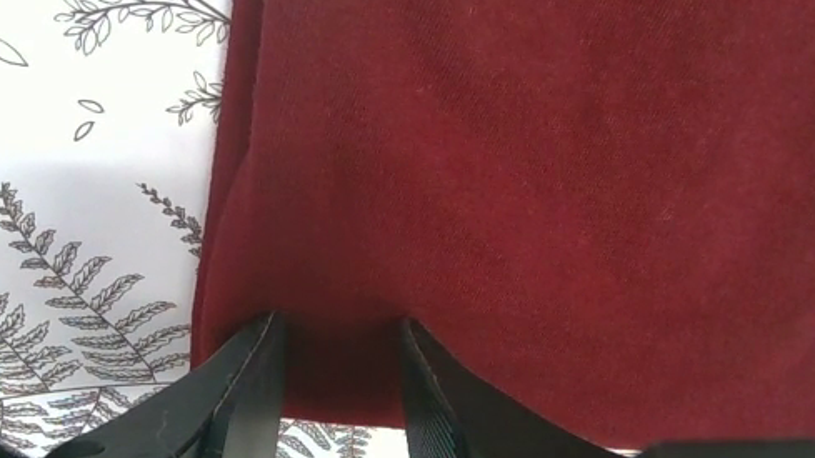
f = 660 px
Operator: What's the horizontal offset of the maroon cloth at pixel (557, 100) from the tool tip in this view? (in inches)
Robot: Roughly 1.8 in right.
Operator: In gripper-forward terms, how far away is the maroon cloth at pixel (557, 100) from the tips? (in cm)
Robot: Close to 3.0 cm.
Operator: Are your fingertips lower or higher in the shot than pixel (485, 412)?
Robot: In the shot, the fingertips appear higher than pixel (485, 412).
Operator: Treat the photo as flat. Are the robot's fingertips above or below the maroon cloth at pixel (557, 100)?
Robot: The robot's fingertips appear below the maroon cloth at pixel (557, 100) in the photo.
